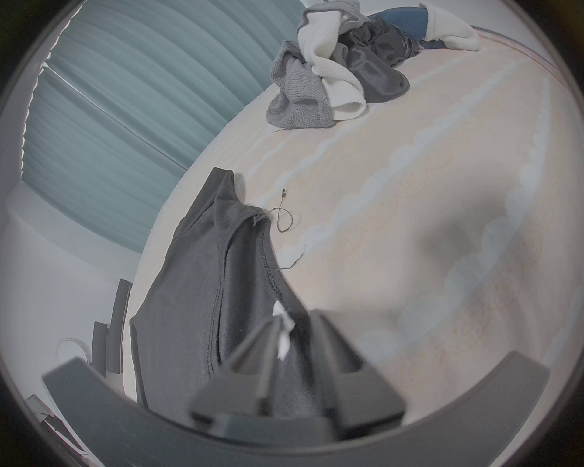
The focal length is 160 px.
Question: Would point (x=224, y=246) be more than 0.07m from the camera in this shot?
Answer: Yes.

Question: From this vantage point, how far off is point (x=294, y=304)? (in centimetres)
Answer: 8.7cm.

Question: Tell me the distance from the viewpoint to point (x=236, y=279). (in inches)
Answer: 4.0in.

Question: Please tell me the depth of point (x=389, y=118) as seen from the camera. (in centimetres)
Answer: 11.1cm.

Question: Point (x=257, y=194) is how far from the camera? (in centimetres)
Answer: 17.3cm.

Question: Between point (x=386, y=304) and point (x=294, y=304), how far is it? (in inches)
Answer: 2.0in.

